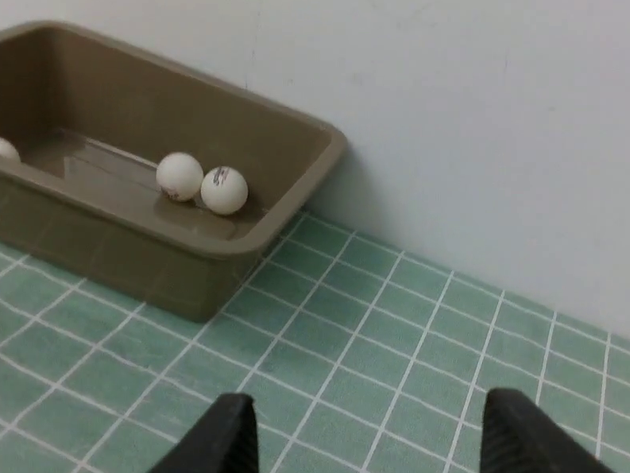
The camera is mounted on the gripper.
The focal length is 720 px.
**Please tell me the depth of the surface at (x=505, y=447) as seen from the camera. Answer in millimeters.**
101 mm.

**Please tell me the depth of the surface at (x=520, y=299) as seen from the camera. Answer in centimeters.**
61.5 cm.

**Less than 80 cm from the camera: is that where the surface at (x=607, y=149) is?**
Yes.

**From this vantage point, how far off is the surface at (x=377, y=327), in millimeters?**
546 mm.

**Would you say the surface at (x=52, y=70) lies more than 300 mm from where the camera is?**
Yes.

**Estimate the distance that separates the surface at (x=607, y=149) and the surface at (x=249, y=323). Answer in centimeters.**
29.7 cm.

